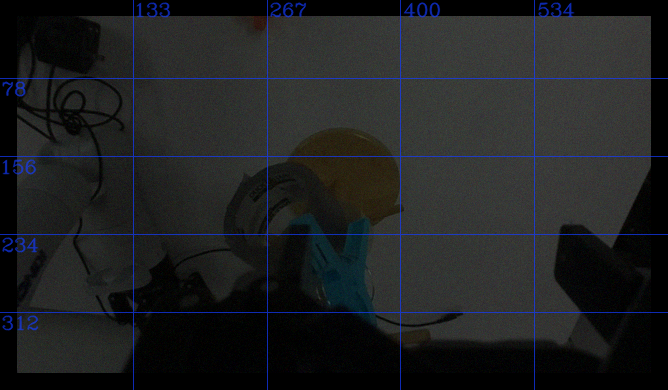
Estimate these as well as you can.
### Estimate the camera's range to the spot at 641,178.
Roughly 617 millimeters

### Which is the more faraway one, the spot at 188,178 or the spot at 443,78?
The spot at 188,178

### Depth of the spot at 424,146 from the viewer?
Roughly 614 millimeters

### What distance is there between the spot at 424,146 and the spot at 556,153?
Roughly 178 millimeters

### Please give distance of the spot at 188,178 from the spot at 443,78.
Roughly 380 millimeters

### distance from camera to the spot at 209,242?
Roughly 711 millimeters

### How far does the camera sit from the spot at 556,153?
Roughly 607 millimeters

